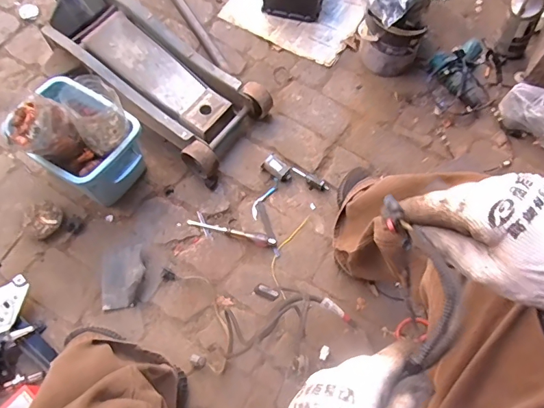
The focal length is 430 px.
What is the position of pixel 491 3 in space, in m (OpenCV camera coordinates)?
(0.616, -0.560, 1.225)

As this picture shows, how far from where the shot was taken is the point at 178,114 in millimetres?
1035

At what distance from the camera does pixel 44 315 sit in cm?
90.6

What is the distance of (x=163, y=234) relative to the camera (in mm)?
977

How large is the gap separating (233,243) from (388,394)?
70.4 centimetres

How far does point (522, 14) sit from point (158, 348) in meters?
1.140

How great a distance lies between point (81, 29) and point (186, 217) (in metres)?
0.526

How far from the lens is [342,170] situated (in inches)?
40.58

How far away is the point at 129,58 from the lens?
103.8cm

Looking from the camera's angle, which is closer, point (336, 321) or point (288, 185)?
point (336, 321)

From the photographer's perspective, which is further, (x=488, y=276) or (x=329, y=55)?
(x=329, y=55)

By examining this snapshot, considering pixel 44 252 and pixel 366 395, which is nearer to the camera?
pixel 366 395

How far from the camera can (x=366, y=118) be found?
1104mm

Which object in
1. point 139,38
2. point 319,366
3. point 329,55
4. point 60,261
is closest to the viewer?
point 319,366

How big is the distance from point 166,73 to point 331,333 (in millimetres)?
719

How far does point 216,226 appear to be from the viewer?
99.3 centimetres

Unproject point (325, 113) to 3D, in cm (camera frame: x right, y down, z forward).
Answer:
(13.7, -22.7, 109.5)

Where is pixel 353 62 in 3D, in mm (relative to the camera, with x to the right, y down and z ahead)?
(220, -379, 1169)

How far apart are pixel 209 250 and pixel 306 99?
465mm

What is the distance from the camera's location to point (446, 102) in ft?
3.661

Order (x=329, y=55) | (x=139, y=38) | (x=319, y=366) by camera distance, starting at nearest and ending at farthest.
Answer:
(x=319, y=366) < (x=139, y=38) < (x=329, y=55)

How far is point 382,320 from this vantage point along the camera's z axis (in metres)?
0.889

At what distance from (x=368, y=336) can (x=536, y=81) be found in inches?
28.47
